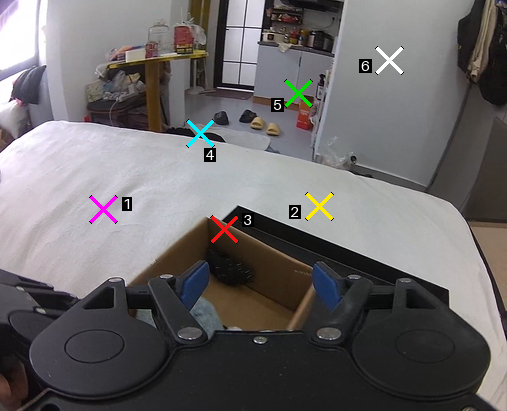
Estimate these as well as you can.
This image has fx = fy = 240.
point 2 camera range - 0.471 metres
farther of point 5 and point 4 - point 5
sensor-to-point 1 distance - 0.396 metres
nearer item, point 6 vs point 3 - point 3
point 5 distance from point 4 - 1.285 metres
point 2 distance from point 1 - 0.440 metres
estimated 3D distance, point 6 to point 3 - 1.362 metres
